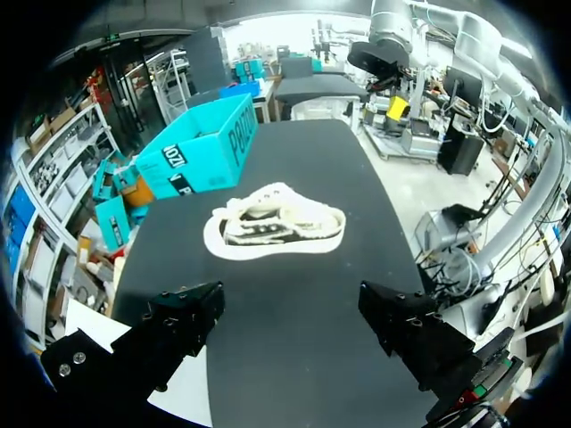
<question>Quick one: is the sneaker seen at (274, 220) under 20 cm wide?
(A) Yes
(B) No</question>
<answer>(A)</answer>
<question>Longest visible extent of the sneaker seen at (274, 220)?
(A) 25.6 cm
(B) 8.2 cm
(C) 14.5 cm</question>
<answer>(A)</answer>
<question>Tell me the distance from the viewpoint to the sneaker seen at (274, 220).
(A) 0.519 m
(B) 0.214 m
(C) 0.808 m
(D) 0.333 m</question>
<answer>(D)</answer>
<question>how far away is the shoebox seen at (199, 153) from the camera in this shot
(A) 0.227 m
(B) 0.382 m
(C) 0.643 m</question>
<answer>(B)</answer>
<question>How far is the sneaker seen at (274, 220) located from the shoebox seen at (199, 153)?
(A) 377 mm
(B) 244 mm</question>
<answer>(B)</answer>
